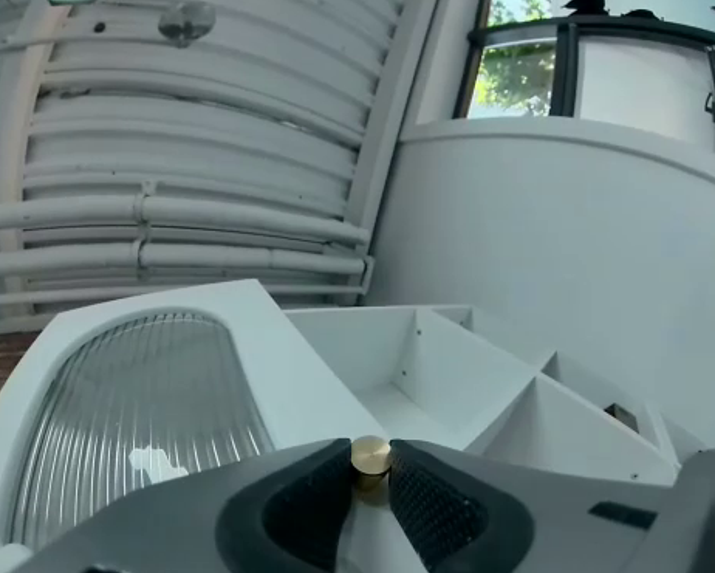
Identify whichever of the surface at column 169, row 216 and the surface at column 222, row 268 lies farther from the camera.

surface at column 222, row 268

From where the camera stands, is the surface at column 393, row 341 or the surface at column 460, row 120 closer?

surface at column 393, row 341

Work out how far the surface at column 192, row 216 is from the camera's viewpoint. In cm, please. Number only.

72.2

